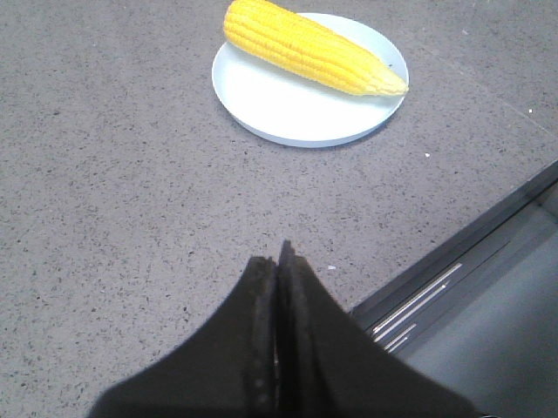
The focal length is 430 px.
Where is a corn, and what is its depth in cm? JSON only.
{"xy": [274, 34], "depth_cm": 38.5}
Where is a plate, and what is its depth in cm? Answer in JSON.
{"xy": [285, 108], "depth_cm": 39.5}
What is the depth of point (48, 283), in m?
0.30
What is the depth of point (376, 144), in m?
0.38
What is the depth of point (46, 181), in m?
0.35
